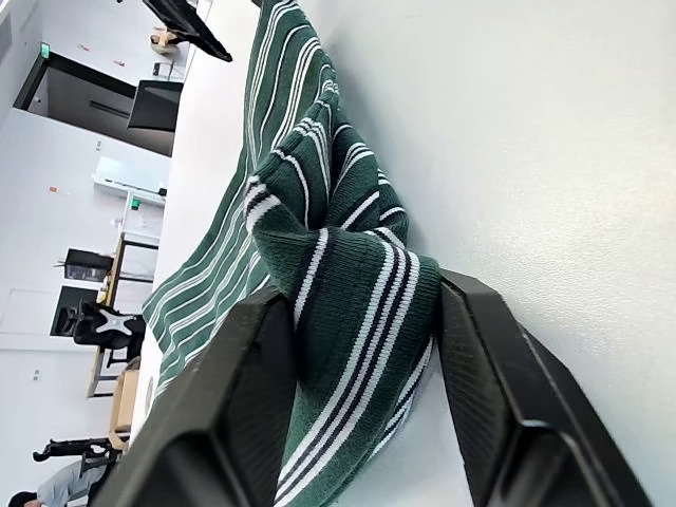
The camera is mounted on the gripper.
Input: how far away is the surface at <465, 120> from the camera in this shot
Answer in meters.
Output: 0.108 m
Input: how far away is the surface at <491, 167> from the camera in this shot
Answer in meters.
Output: 0.098 m
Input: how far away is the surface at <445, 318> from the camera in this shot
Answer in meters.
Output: 0.081 m
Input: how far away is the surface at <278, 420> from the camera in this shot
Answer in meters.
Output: 0.072 m
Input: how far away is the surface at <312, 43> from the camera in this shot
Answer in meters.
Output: 0.166 m
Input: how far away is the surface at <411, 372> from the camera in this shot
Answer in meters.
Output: 0.088 m
